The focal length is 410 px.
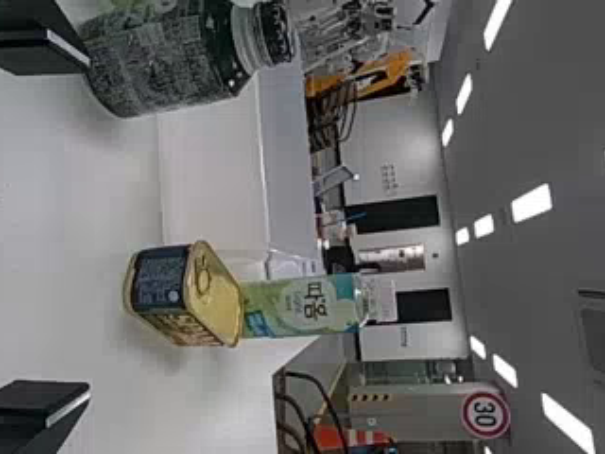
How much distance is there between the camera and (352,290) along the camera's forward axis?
332mm

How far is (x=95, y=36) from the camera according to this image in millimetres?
232

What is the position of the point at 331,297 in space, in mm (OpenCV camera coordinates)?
(23, 57, 334)

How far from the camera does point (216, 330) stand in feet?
0.935

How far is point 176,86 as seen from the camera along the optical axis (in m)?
0.240

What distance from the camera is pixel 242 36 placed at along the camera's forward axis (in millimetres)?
232

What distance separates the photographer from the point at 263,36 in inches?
9.28

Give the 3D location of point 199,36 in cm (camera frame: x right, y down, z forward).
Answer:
(-5.7, -10.4, 22.2)

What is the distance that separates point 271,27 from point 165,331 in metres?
0.214

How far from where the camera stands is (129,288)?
262mm

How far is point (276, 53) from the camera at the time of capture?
0.791 feet

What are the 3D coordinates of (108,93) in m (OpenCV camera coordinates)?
(-0.123, -0.084, 0.254)

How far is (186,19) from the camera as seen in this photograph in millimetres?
220
